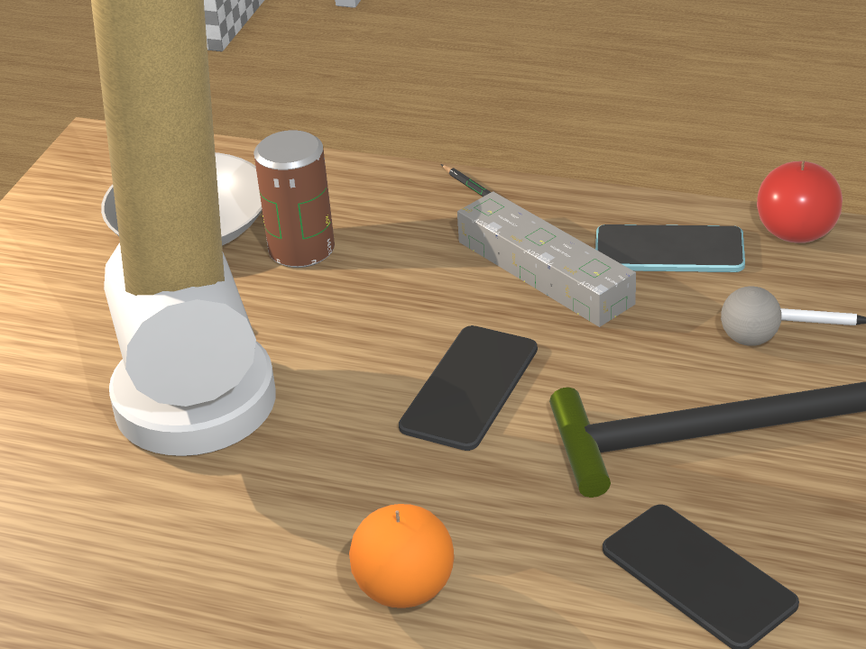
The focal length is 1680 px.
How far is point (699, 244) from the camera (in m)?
1.626
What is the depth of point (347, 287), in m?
1.619
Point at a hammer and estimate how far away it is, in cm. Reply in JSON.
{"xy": [685, 425], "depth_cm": 140.6}
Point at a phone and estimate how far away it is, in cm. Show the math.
Position in the image: (673, 247)
Edges: (595, 247), (743, 249)
Size in the image = sqrt((743 - 595)^2 + (249 - 247)^2) = 148 px
Real size: about 14.2 cm
Distance from the camera = focal length * real size / size in the image = 1680 * 14.2 / 148 = 161.2 cm
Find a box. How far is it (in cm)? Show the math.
Position in the image: (548, 259)
Edges: (530, 284), (562, 231)
Size in the image = sqrt((562 - 530)^2 + (284 - 231)^2) = 62 px
Real size: about 6.0 cm
Distance from the camera = focal length * real size / size in the image = 1680 * 6.0 / 62 = 162.6 cm
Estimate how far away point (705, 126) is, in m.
3.382
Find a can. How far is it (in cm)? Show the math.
Position in the image: (294, 198)
Edges: (286, 130), (303, 267)
Size in the image = sqrt((303 - 286)^2 + (267 - 130)^2) = 138 px
Real size: about 13.4 cm
Distance from the camera = focal length * real size / size in the image = 1680 * 13.4 / 138 = 163.1 cm
